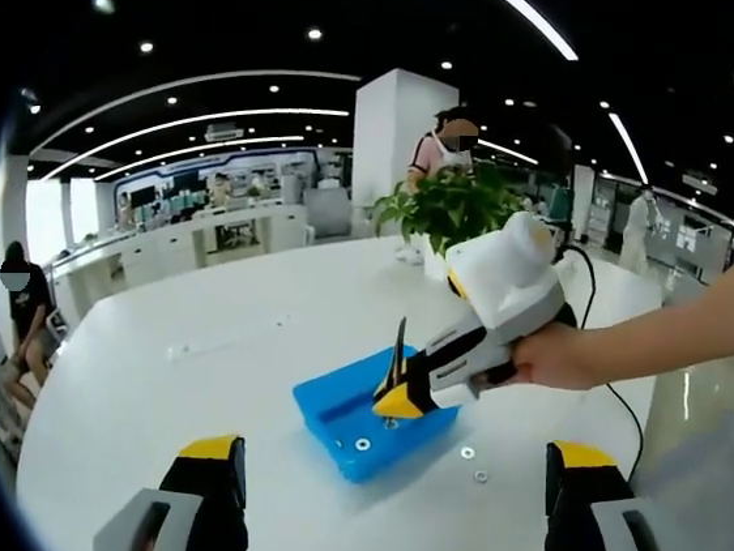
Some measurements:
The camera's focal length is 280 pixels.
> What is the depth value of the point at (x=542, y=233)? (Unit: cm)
~14.7 centimetres
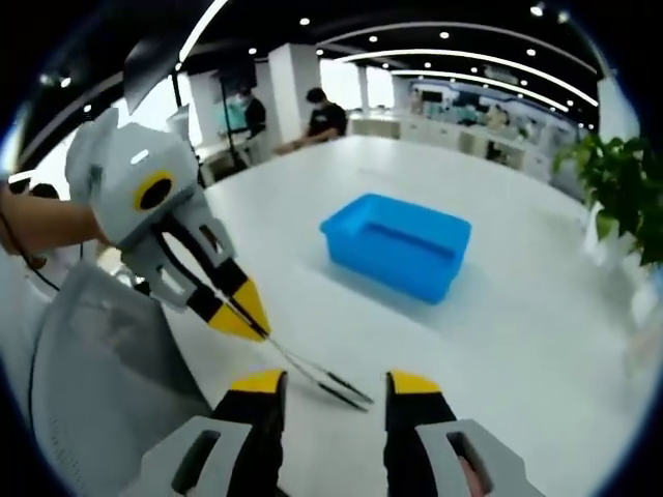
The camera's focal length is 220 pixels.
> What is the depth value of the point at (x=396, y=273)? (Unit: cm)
~24.2 centimetres
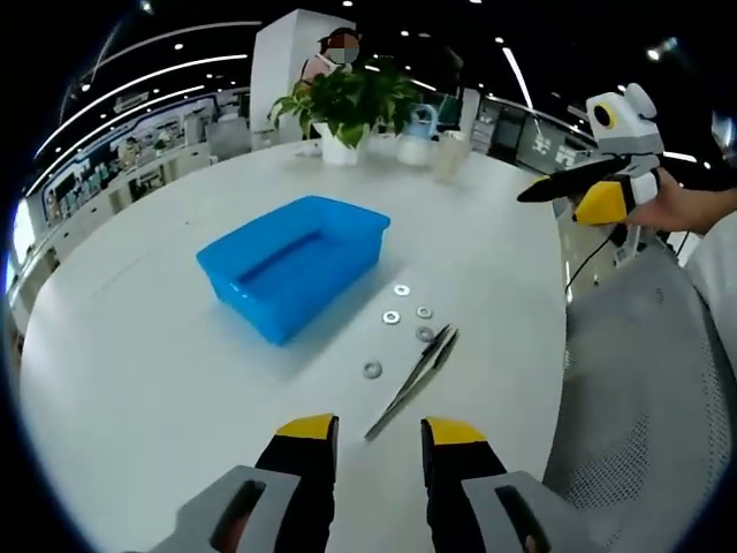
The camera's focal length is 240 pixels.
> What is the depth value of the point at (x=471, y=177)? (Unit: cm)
~66.9 centimetres
